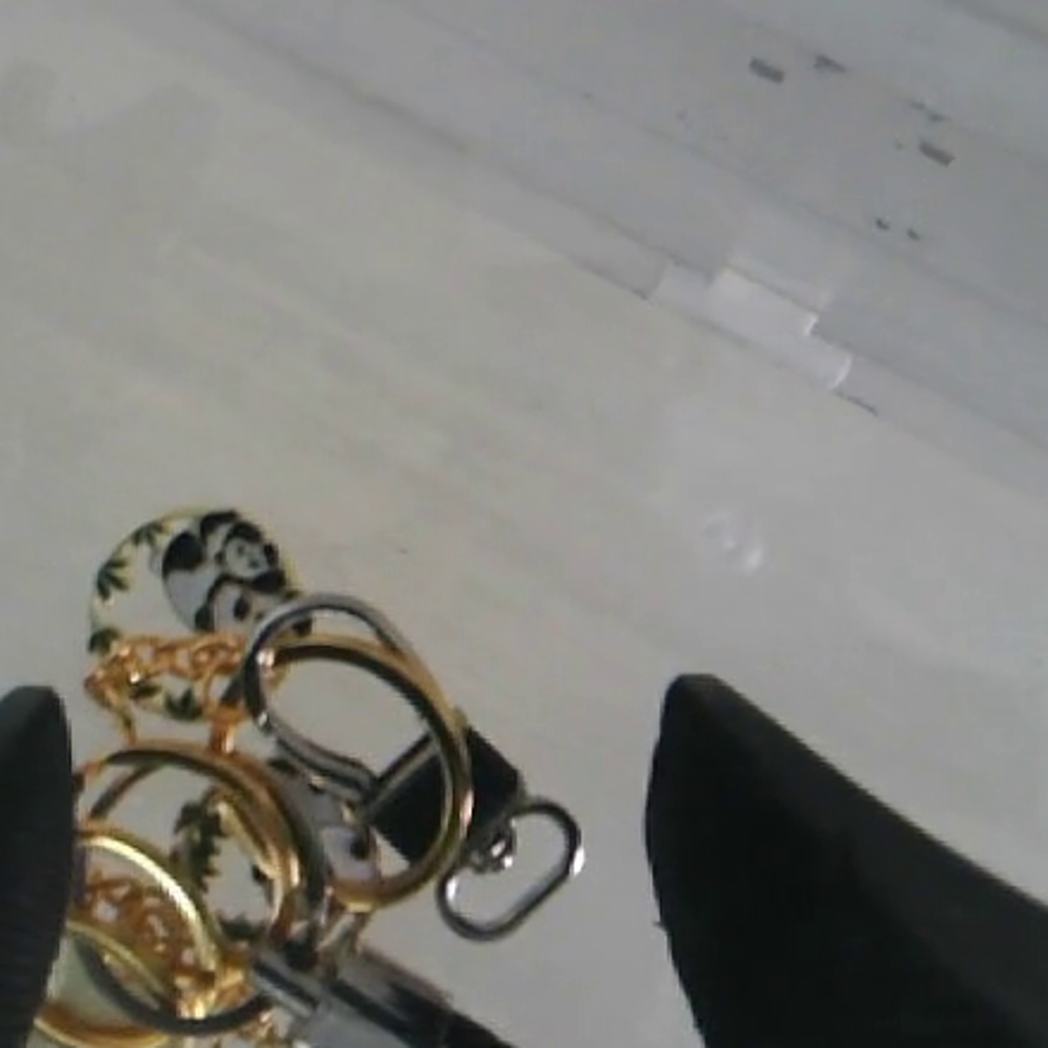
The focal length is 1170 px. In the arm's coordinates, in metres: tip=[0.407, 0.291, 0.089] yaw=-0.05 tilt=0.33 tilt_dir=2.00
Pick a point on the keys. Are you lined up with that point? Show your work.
Keys: pixel (263, 730)
Where the gripper would land: (377, 741)
Error right in the image ≈ -0.013 m
Error up in the image ≈ 0.001 m
Image right, in the arm's axes = (cos(yaw), sin(yaw)) = (cos(-0.05), sin(-0.05)) = (0.999, -0.050)
Image up, in the arm's axes = (-sin(yaw), cos(yaw)) = (0.050, 0.999)
Move = error right × image right + error up × image up = -0.013 × (0.999, -0.050) + 0.001 × (0.050, 0.999) = (-0.013, 0.002) m
New position = tip + move = (0.407, 0.291) + (-0.013, 0.002) = (0.394, 0.293) m
Length of the move = √((-0.013)² + 0.002²) = 0.013 m
Lined up (within 0.02 m)? 0.013 < 0.02, so yes
